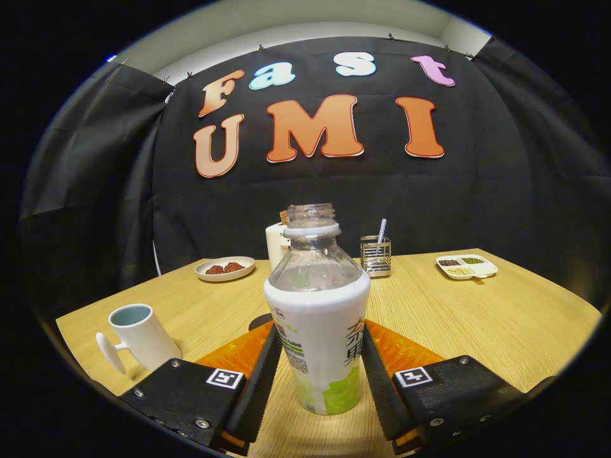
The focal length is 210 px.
From the camera's point of view, which is nearer: the straw seen at (382, 230) or the white-and-green label sleeve seen at (319, 331)?
The white-and-green label sleeve.
how far is the white-and-green label sleeve seen at (319, 331) from the orange mat seen at (410, 350) in real life
Round it. Say it as you would aloud.
Six centimetres.
Am I right that the white container seen at (275, 245) is closer to the camera than the orange mat seen at (410, 350), or not?
No.
How far apart, point to point, are the light wooden table seen at (480, 318) and the white container seen at (275, 245)? Round it. Say it as you would aloud.
Forty-five centimetres.
Would the spot at (223, 207) be more than 150 centimetres from the camera in this shot?
No.
From the camera's point of view, is the light wooden table seen at (480, 318) or the spot at (158, 295) farther away?
The spot at (158, 295).
From where the camera stands, is the spot at (182, 336) or the spot at (431, 252) closer?
The spot at (182, 336).
